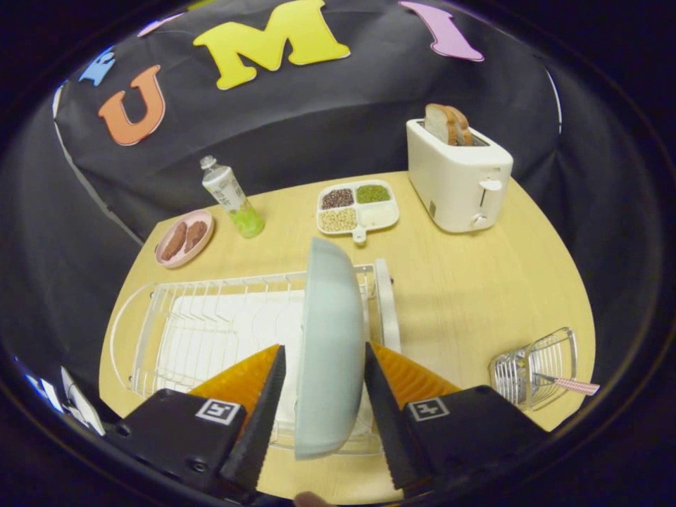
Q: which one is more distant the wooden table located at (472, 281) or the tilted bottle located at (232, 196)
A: That's the tilted bottle.
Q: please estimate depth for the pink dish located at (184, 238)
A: Roughly 50.8 cm from the viewpoint.
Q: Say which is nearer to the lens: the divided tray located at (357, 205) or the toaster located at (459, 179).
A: The toaster is closer.
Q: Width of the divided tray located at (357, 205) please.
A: Just about 16.6 cm.
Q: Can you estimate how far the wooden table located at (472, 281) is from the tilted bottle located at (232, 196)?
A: Around 43.3 cm, point to point.
